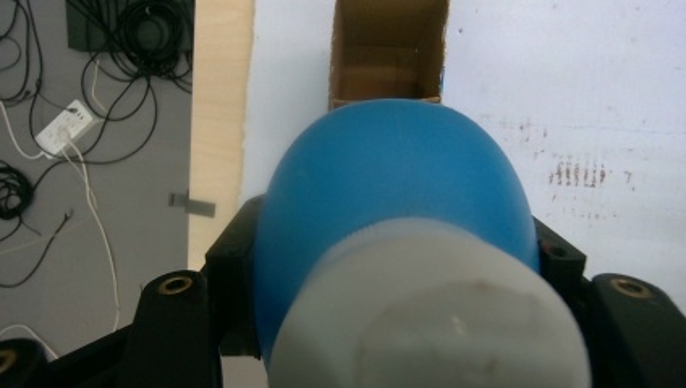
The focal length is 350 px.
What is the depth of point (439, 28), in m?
0.321
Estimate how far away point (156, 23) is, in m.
1.203
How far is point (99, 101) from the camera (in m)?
1.253
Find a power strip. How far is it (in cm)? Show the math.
Pixel: (71, 123)
Endpoints: (55, 120), (75, 141)
Apparent span = sqrt((75 - 55)^2 + (141 - 120)^2) = 29 px
Actual span: about 10.4 cm
Depth = focal length * actual span / apparent span = 350 * 10.4 / 29 = 125.5 cm
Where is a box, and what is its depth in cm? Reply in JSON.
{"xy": [389, 31], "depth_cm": 40.4}
